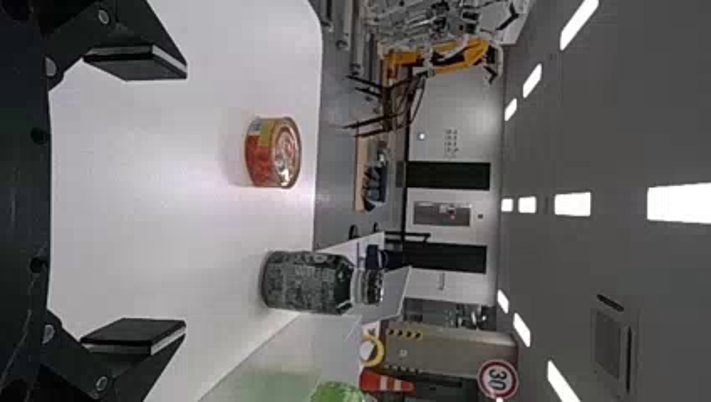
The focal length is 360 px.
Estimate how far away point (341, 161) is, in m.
3.87
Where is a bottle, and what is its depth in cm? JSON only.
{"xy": [314, 283], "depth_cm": 38.7}
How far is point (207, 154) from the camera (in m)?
0.30
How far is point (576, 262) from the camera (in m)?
4.35
